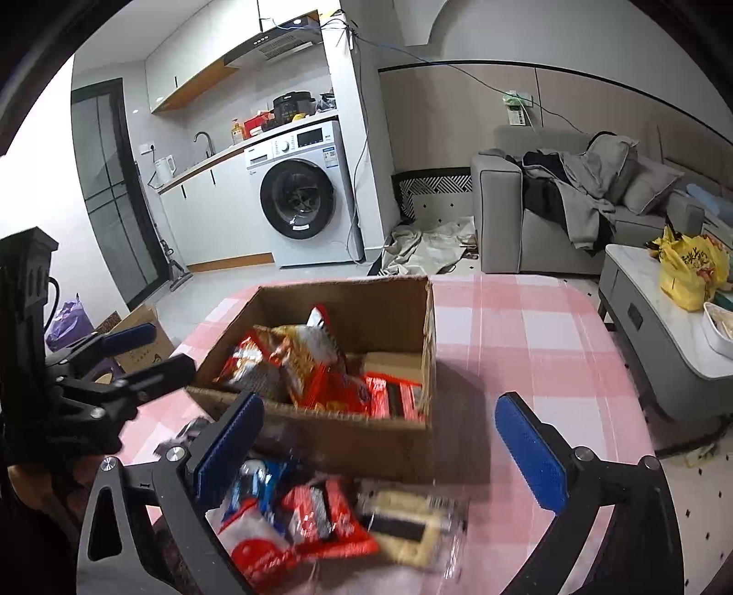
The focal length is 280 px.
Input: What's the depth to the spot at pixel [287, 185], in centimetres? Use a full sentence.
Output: Along the camera's viewing axis, the spot at pixel [287, 185] is 164.7 centimetres out.
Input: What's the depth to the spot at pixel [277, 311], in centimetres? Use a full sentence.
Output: Along the camera's viewing axis, the spot at pixel [277, 311] is 31.9 centimetres out.
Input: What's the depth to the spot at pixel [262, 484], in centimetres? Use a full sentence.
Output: Along the camera's viewing axis, the spot at pixel [262, 484] is 19.7 centimetres out.
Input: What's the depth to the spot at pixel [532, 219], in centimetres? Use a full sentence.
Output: Along the camera's viewing axis, the spot at pixel [532, 219] is 109.1 centimetres out.
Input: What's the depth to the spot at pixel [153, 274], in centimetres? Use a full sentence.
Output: Along the camera's viewing axis, the spot at pixel [153, 274] is 223.1 centimetres out.
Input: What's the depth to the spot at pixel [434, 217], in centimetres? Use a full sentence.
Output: Along the camera's viewing axis, the spot at pixel [434, 217] is 212.4 centimetres out.
